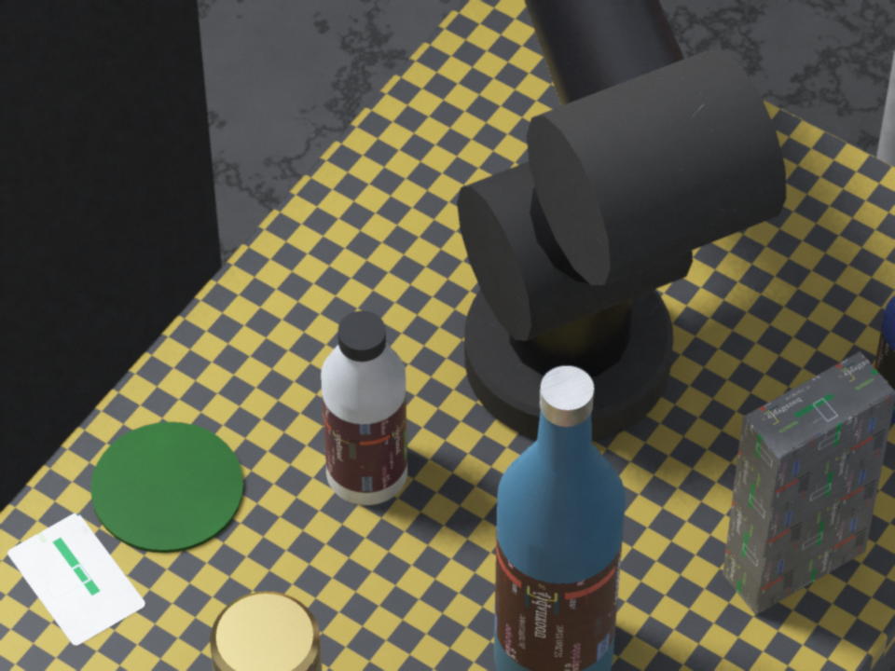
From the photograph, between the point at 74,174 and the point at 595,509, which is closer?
the point at 595,509

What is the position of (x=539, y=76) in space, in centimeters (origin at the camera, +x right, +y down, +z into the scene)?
(6.6, -18.6, 241.5)

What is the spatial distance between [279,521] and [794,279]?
40.1cm

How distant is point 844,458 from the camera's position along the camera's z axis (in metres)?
2.060

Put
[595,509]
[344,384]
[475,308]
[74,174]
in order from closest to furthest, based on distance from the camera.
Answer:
[595,509] → [344,384] → [475,308] → [74,174]

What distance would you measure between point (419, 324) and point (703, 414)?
8.04 inches

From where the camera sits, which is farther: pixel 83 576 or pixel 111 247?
pixel 111 247

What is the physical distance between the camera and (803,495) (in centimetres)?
206.4

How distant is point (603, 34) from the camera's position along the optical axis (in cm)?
203.9

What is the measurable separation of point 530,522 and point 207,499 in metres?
0.317

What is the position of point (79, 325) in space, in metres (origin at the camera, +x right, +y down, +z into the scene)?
(-0.317, -0.008, 2.894)

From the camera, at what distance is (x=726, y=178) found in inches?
75.71

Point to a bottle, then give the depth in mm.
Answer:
[364,413], 2117 mm

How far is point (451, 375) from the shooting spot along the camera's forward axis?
2.265 meters

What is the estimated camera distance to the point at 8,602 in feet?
7.095

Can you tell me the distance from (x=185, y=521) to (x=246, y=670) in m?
0.220

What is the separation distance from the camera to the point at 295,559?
7.156ft

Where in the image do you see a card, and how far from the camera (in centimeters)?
(75, 579), 217.2 centimeters

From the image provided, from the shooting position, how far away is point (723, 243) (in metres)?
2.329
